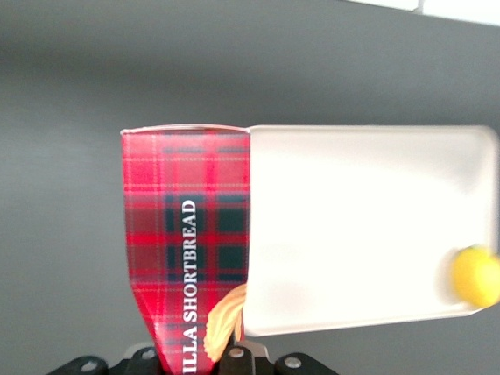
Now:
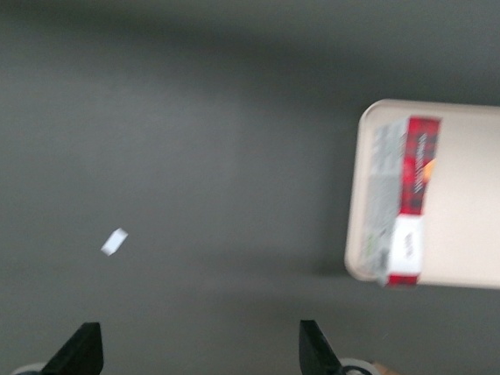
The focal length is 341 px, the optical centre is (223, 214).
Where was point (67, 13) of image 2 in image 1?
out of view
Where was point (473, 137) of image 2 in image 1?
[356, 158]
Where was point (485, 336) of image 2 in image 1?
[394, 373]
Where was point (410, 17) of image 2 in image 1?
[272, 27]
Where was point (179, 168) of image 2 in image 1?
[3, 229]
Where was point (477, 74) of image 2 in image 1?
[352, 88]
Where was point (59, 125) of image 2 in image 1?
out of view
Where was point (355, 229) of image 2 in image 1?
hidden
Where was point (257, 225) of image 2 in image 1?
[118, 288]
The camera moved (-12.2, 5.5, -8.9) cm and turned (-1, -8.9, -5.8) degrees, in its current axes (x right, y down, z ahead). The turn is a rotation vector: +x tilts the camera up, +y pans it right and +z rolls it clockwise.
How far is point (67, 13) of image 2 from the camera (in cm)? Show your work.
In image 1: out of view, so can't triangulate
Depth ≈ 48.4 cm
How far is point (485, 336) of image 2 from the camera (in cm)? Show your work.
In image 1: (394, 373)
Lens distortion: small
Corrected for the turn = (394, 373) rotated by (1, 8.9, 5.8) degrees = (445, 401)
Disparity in y = 401 - 336 = 65 px
Pixels from centre = 401 - 214 = 187 px
Depth = (focal length × move down - pixels from centre × move ahead) / disparity = (341 × 5.5 - 187 × (-8.9)) / 65 = (1875.5 - (-1664.3)) / 65 = 3539.8 / 65 = 54.5 cm
